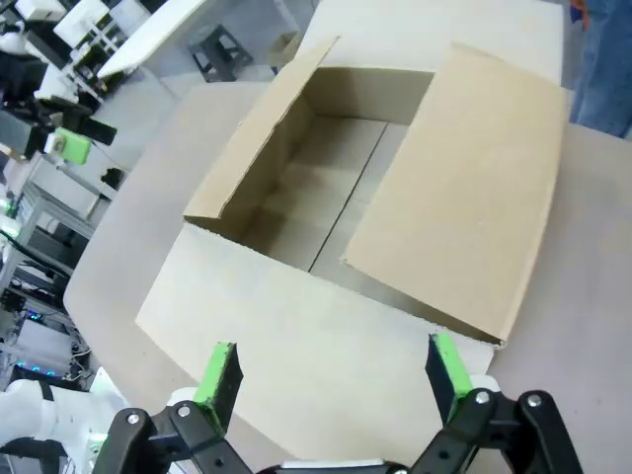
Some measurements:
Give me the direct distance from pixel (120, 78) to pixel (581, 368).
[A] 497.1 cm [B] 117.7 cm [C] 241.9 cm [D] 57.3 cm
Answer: A
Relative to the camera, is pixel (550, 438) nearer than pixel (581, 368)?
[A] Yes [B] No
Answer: A
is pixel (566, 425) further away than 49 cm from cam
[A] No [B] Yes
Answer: A
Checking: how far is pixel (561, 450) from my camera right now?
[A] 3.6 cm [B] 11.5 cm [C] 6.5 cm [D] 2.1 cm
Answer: C
